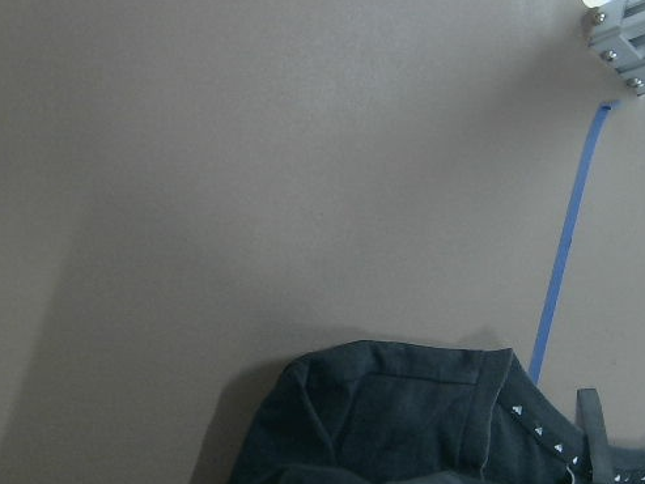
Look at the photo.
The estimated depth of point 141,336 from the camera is 24.1cm.
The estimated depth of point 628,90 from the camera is 43.1cm.
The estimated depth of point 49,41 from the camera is 23.1cm.
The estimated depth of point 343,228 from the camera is 29.7cm.
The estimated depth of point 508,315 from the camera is 35.2cm.
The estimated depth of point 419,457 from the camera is 30.4cm.
